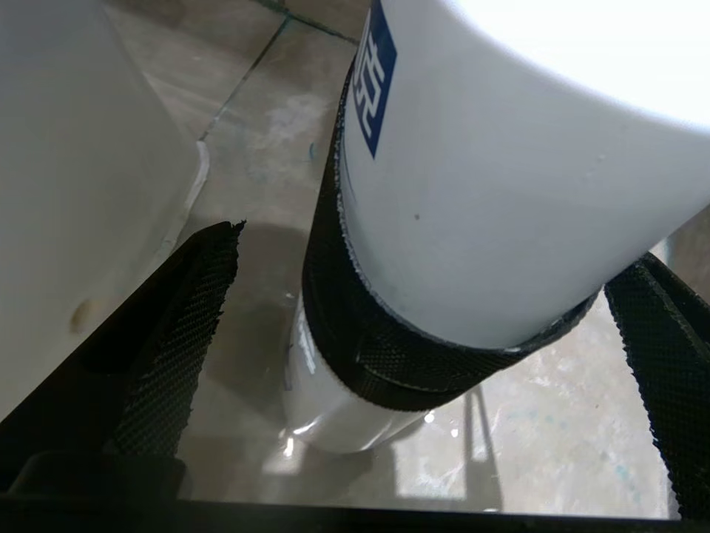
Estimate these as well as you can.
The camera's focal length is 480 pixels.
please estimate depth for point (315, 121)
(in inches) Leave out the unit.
13.5
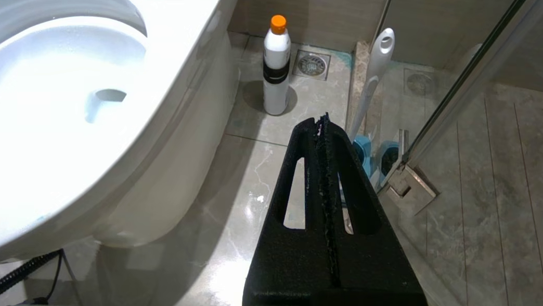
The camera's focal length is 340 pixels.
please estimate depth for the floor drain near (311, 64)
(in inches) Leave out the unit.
37.2
